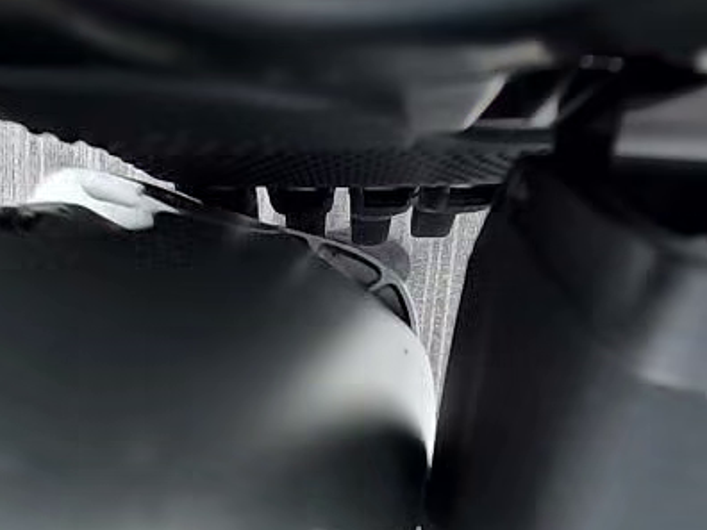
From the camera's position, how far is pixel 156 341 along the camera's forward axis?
62 millimetres

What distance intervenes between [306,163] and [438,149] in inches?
0.79

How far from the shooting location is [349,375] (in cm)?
7.5

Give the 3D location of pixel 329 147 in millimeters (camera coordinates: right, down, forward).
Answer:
(-3, -15, 71)

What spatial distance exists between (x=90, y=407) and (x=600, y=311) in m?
0.048

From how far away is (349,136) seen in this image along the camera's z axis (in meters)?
0.066

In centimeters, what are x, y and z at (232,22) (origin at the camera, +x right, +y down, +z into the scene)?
(-1.0, -2.0, 4.7)

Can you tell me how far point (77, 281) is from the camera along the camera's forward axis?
0.206ft

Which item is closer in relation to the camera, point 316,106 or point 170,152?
point 316,106

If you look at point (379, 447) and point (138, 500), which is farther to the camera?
point (379, 447)

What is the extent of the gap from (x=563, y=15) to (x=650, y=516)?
0.133 ft

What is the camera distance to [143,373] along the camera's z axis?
58 millimetres

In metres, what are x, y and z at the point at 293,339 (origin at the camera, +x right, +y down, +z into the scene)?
(-0.008, 0.011, 0.074)

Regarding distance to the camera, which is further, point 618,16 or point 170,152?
point 170,152

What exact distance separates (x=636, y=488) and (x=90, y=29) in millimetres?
60

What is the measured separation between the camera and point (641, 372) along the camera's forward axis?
3.9 centimetres

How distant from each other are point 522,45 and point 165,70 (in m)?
0.033

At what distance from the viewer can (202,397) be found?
59mm

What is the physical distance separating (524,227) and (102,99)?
0.047 meters

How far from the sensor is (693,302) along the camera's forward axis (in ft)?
0.121

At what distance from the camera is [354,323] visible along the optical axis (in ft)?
0.284
